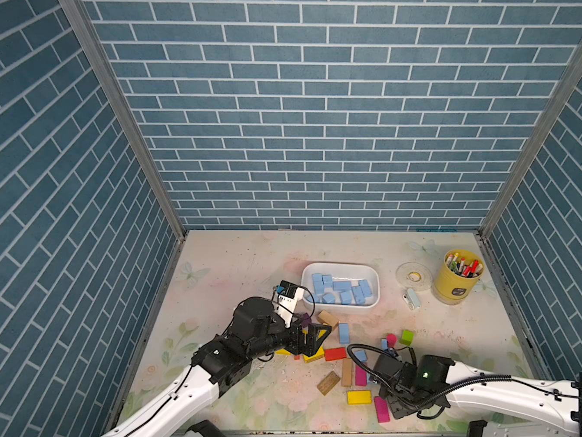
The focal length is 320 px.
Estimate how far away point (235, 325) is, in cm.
57.5
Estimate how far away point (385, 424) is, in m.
0.81
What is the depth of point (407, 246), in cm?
120.4
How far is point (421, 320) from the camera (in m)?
1.01
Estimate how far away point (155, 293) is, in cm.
110.2
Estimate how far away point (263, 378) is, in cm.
88.4
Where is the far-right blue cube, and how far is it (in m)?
(346, 297), 1.029 m
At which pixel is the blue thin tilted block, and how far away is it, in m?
(359, 298), 1.034 m
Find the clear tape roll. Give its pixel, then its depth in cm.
(416, 276), 110.0 cm
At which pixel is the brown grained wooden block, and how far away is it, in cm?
(328, 383), 85.7 cm
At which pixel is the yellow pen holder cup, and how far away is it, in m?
(460, 270), 0.999 m
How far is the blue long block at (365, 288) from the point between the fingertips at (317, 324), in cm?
34.8
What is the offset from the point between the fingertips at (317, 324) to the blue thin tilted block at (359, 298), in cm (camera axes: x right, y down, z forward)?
13.3, -2.7, 28.2
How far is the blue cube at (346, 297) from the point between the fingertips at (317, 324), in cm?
29.4
